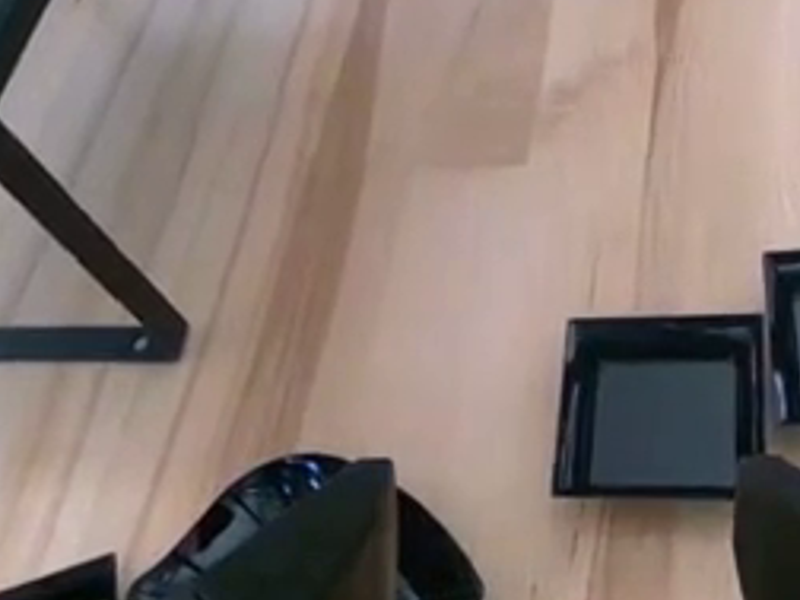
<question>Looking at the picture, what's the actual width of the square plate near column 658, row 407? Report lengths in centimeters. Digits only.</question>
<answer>6</answer>
